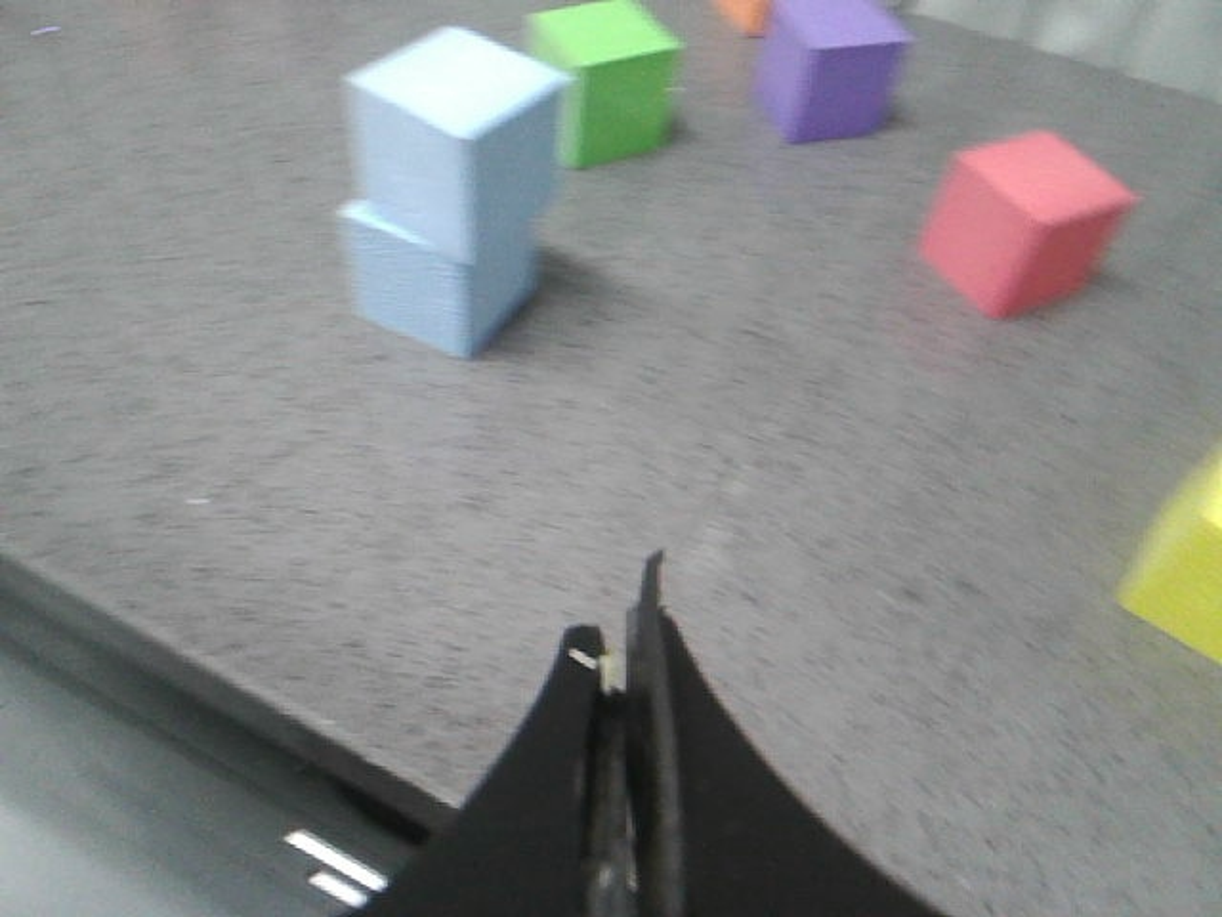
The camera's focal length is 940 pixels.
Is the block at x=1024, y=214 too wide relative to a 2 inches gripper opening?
Yes
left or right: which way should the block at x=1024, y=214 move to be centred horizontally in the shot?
Left
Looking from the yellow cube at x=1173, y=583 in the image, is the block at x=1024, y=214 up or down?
Up
